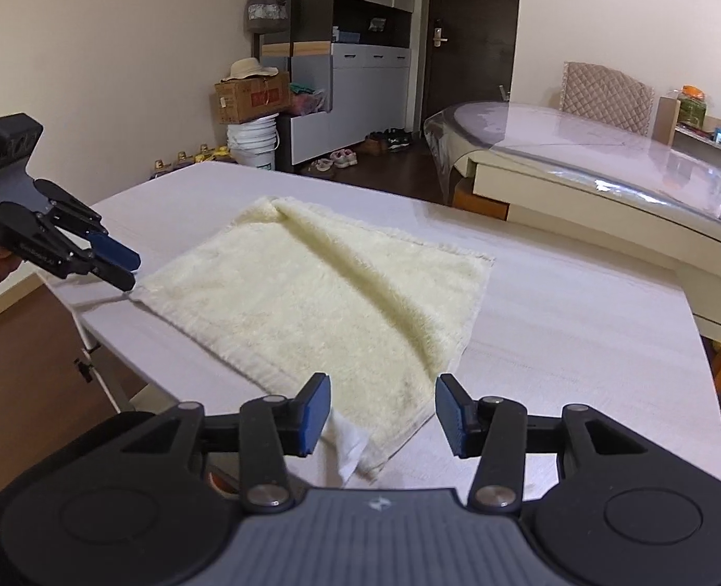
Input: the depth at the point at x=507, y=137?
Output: approximately 47.2cm
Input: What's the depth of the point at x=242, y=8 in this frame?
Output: approximately 178.7cm
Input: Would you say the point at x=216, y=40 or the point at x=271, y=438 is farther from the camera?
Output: the point at x=216, y=40
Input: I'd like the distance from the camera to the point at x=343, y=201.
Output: approximately 49.1cm
